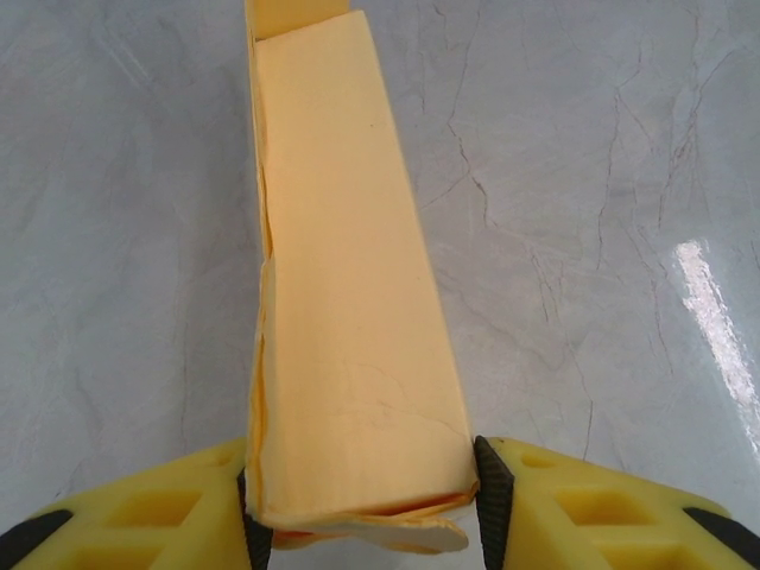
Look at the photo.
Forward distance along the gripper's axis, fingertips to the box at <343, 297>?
roughly 2.5cm
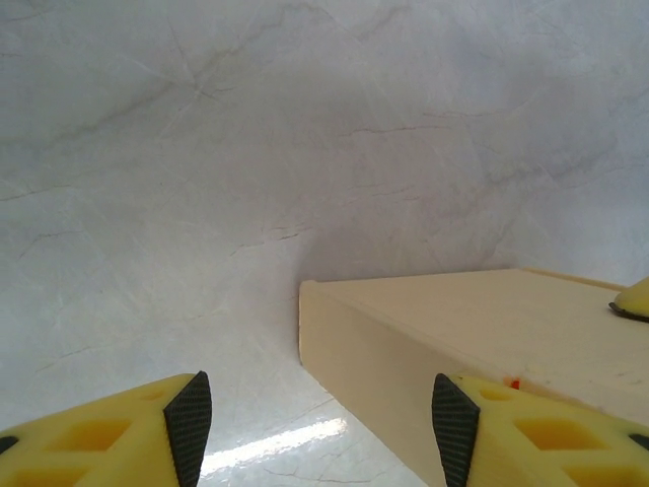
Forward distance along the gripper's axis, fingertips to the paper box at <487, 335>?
roughly 2.7cm
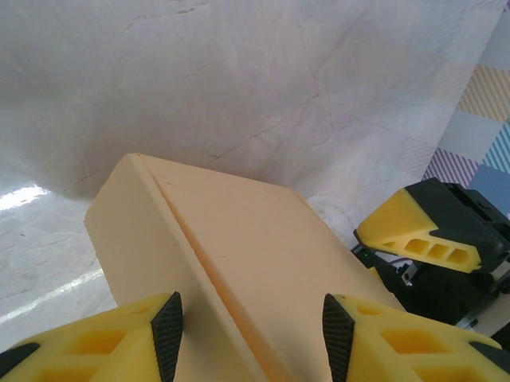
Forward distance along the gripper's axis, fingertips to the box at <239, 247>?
roughly 3.7cm
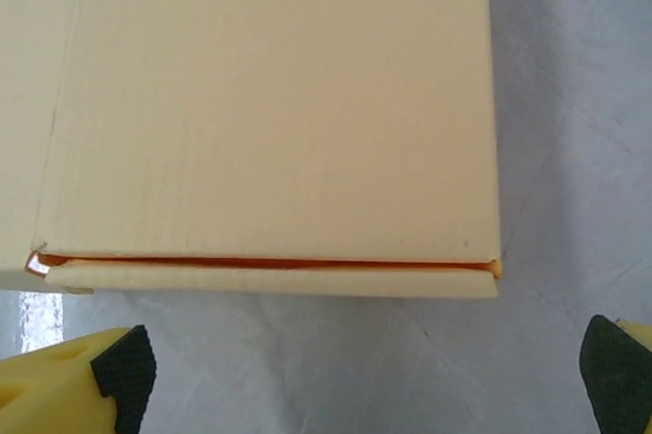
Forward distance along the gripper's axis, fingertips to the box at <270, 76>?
roughly 4.2cm
